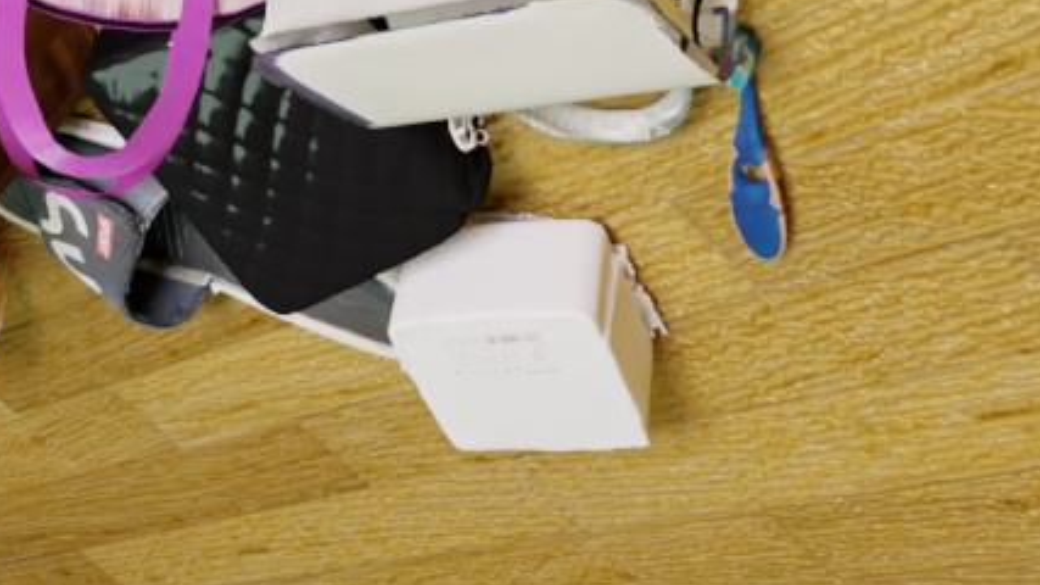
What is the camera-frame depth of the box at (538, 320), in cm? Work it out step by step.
Opposite edges: (388, 334), (654, 334)
Physical span across the line of sight ≈ 11.7 cm
Apparent span = 654 − 388 = 266 px
Focal length ≈ 2230 px
Depth = focal length × physical span / apparent span = 2230 × 11.7 / 266 = 98.1 cm
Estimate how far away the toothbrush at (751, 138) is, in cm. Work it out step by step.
Opposite edges: (736, 28), (773, 259)
Physical span across the line of sight ≈ 9.0 cm
Apparent span = √((773 − 736)² + (259 − 28)²) = 234 px
Depth = focal length × physical span / apparent span = 2230 × 9.0 / 234 = 85.8 cm
